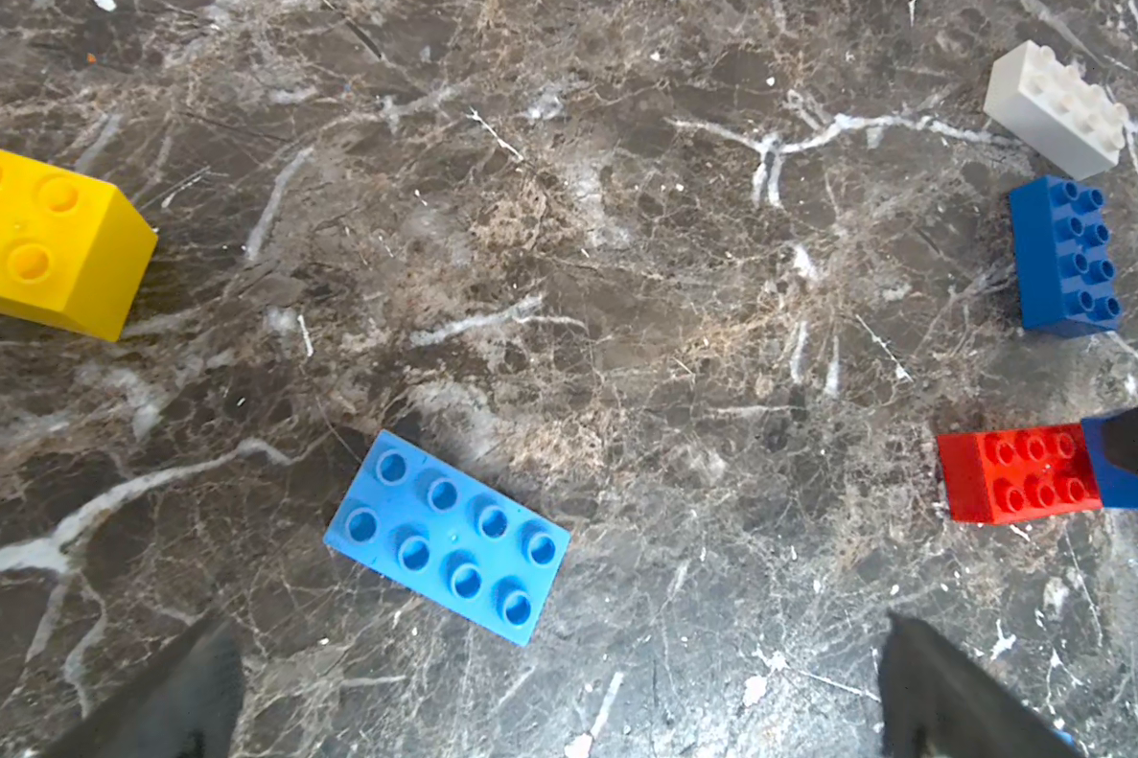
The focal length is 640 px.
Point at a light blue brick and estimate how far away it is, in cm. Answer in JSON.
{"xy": [449, 539], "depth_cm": 18.0}
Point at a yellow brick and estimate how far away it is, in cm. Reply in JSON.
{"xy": [30, 237], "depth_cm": 15.0}
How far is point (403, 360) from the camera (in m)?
0.21
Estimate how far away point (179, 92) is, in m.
0.20
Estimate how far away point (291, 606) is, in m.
0.18
